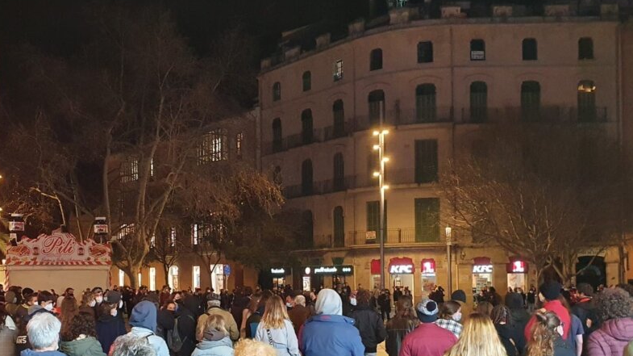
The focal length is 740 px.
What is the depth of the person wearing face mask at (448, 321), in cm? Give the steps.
Opposite edges: (456, 302), (456, 337)
Actual size ≈ 34.4 cm
Size in the image = 337 - 302 = 35 px
Depth = focal length · actual size / size in the image = 740 · 34.4 / 35 = 727.3 cm
